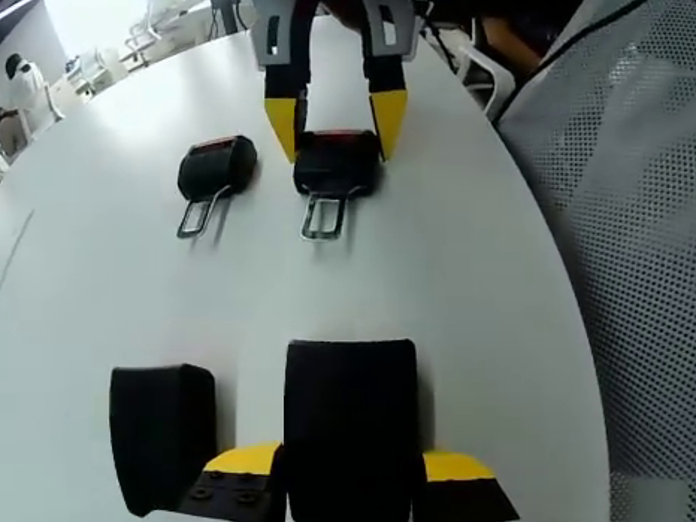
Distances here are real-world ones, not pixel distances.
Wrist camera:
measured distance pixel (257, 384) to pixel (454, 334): 90 millimetres.
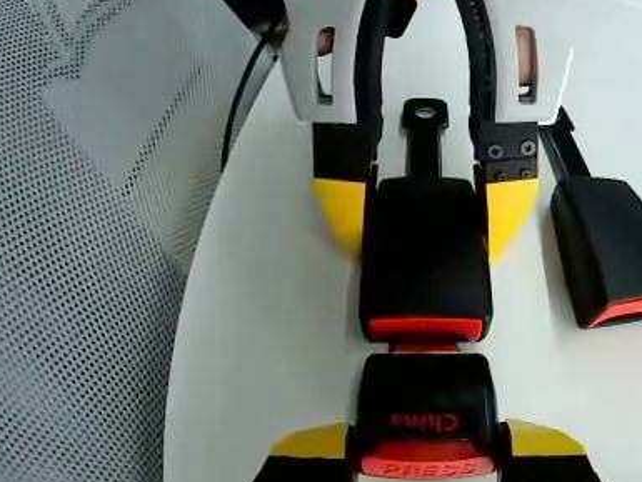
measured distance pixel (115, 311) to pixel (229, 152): 123 millimetres.
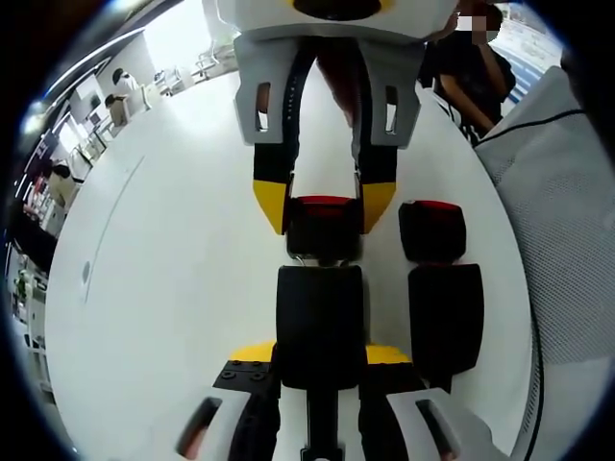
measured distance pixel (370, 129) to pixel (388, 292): 103 millimetres.
